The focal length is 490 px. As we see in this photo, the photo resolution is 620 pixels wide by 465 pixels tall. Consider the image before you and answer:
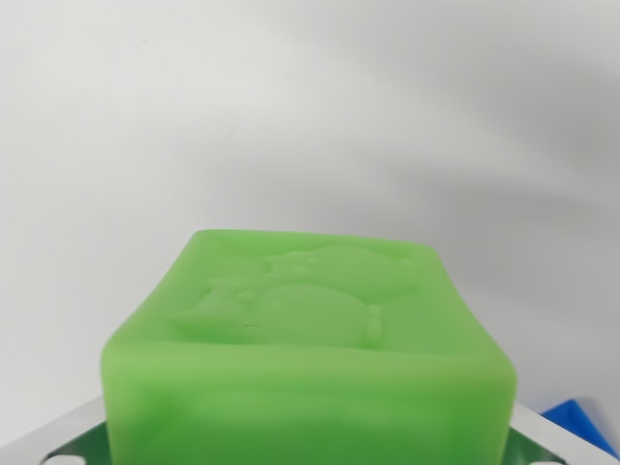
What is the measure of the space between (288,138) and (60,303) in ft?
0.49

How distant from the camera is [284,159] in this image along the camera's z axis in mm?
237

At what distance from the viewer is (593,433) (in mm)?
258

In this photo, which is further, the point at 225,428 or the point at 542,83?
the point at 542,83

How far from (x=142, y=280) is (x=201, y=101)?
0.10 meters

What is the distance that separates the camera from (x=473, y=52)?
8.79 inches

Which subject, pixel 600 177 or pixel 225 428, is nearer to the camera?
pixel 225 428

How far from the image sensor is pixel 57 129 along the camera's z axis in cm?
23.3

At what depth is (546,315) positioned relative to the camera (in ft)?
0.86

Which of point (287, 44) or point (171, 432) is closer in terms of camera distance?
point (171, 432)

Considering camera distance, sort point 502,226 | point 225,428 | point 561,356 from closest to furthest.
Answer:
point 225,428
point 502,226
point 561,356

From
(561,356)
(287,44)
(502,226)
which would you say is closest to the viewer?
(287,44)

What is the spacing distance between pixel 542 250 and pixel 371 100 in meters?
0.12

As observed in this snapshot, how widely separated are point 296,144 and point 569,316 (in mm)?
169

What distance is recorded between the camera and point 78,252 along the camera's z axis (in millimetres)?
252

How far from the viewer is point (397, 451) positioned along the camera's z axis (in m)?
0.08

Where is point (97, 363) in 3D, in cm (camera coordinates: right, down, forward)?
(-12.1, 7.1, 27.0)

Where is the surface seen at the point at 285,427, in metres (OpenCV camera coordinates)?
(-0.005, 0.029, 0.075)

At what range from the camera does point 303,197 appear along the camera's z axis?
0.796 feet

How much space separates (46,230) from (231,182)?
9.7cm

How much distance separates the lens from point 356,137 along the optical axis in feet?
0.77

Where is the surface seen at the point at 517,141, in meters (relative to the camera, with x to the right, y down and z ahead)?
(0.095, -0.044, 0.235)

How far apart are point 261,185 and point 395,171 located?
66 mm
